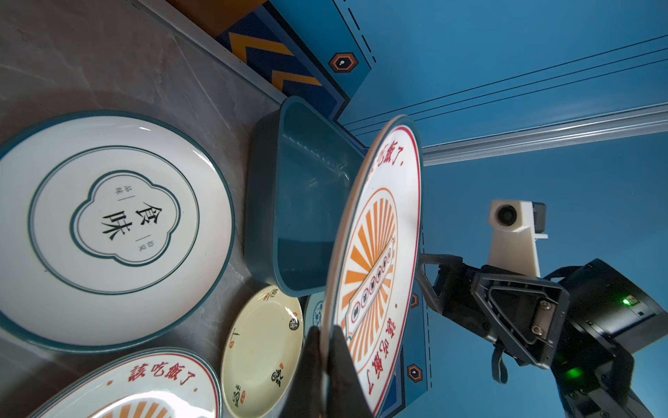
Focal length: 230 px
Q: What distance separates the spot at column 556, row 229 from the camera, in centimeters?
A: ~60.4 cm
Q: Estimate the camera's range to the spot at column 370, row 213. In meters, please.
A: ~0.128 m
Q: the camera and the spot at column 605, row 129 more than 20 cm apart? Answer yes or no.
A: yes
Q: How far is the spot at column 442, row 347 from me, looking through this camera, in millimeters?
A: ~693 mm
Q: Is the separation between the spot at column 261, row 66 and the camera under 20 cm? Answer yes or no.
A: no
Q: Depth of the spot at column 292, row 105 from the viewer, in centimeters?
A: ~31.4 cm
